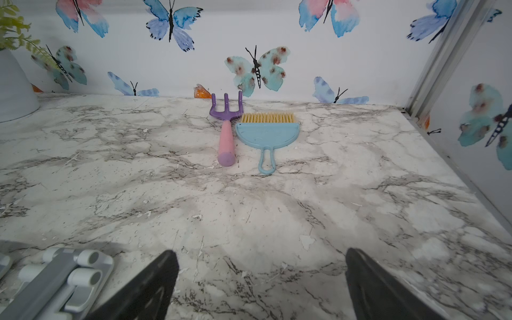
The gap from the gripper tips to the pale-grey plastic phone stand located at (x=63, y=284) is around 19 cm.
